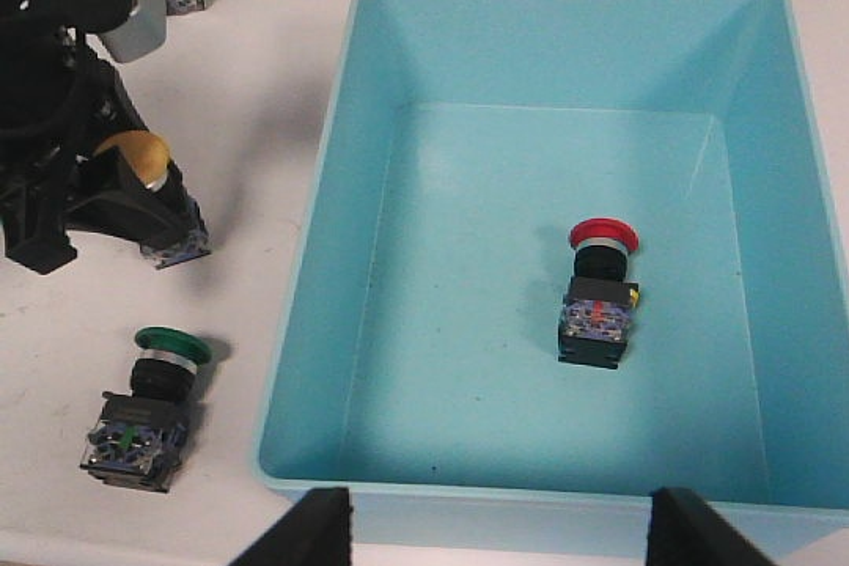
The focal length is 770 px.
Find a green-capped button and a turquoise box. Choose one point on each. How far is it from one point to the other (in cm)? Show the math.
Green-capped button: pixel (150, 407), depth ≈ 37.3 cm
Turquoise box: pixel (301, 335), depth ≈ 33.1 cm
Gap across the image ≈ 8.9 cm
Depth gap = 37.3 − 33.1 = 4.2 cm
Distance = √(gap across the image² + depth gap²) = √(8.9² + 4.2²) = 9.8 cm
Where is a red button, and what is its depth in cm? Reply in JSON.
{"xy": [601, 288], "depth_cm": 40.6}
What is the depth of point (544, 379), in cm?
41.4
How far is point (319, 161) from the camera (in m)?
0.36
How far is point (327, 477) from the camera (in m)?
0.37
